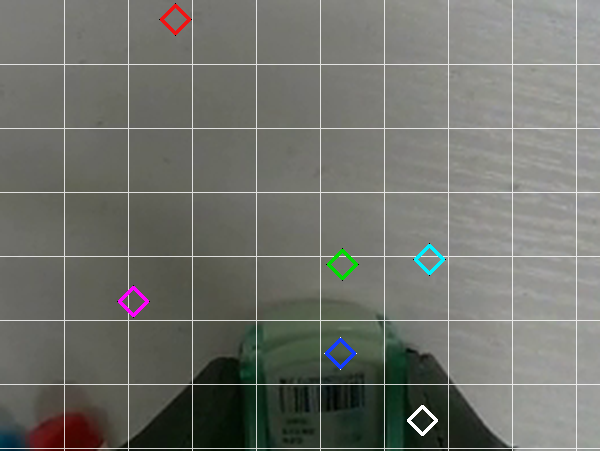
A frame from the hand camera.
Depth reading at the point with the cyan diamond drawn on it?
14.5 centimeters
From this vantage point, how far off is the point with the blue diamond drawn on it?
14.1 centimeters
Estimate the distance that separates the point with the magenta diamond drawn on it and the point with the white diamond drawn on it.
5.9 centimeters
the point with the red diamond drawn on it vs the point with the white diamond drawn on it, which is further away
The point with the red diamond drawn on it
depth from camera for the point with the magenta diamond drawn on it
15.0 centimeters
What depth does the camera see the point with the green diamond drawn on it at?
14.6 centimeters
